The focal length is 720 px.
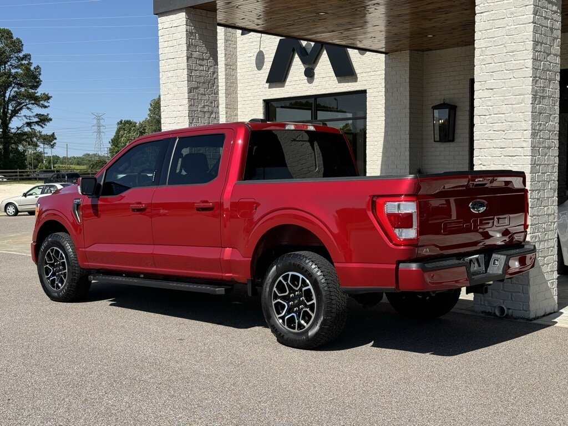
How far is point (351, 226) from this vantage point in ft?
19.6

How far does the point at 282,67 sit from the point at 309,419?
47.4ft

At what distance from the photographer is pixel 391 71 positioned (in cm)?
1544

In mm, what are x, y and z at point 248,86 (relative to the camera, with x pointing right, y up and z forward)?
(-949, 3348, 19094)

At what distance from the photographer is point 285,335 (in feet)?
21.0

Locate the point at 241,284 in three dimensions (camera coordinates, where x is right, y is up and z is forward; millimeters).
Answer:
(-438, -727, 7340)

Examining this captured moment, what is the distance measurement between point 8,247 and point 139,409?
11.8 metres

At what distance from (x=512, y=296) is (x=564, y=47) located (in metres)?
7.42

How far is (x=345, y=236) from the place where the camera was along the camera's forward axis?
6.01 m

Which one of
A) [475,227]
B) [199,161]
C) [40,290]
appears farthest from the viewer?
[40,290]

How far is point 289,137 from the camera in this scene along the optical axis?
745 centimetres

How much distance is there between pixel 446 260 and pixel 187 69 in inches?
249

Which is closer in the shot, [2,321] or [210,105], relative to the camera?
[2,321]

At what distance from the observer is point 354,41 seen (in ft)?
46.3

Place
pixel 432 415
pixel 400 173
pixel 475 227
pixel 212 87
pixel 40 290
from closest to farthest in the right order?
1. pixel 432 415
2. pixel 475 227
3. pixel 40 290
4. pixel 212 87
5. pixel 400 173

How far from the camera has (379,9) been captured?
1148 centimetres

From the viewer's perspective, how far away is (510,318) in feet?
24.6

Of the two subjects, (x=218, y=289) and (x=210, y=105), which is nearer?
(x=218, y=289)

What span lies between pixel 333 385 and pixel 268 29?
901cm

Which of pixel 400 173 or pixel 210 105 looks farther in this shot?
pixel 400 173

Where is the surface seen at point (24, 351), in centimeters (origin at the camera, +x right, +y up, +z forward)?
(-228, -122, 632)

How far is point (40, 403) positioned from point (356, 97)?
1313cm

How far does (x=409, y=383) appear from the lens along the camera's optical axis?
5297 mm
